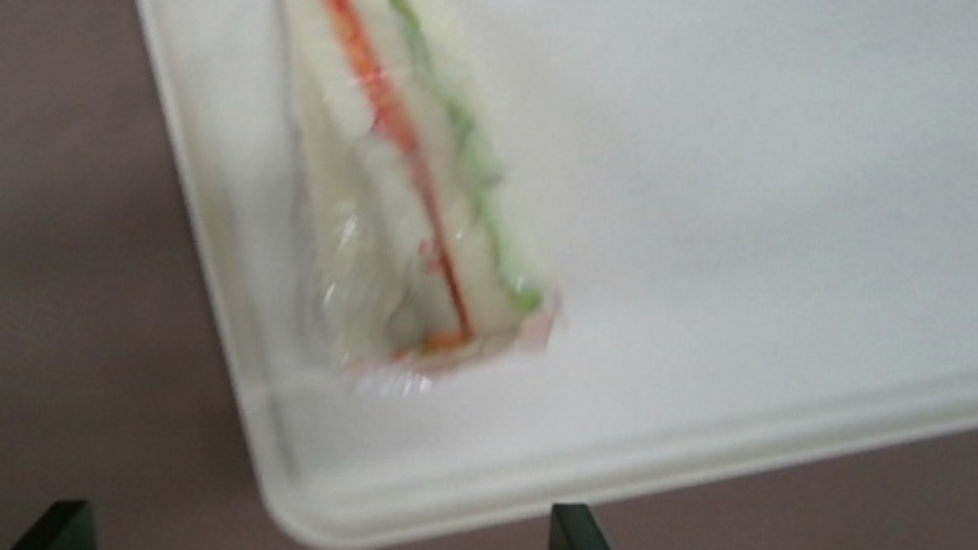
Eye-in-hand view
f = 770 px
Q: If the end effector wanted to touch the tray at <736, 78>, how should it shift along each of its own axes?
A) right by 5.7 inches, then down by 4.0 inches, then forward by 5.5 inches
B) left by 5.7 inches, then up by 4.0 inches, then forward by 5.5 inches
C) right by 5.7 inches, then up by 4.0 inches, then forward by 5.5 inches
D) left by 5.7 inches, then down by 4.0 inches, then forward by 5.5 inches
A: C
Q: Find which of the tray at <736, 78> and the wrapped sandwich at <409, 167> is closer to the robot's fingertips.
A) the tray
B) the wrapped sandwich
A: B
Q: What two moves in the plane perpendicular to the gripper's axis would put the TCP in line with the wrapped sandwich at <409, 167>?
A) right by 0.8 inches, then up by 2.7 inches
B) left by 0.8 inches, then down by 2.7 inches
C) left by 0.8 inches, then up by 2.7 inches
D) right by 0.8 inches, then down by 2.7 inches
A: A
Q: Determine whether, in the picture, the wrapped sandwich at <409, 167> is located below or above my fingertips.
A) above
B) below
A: A
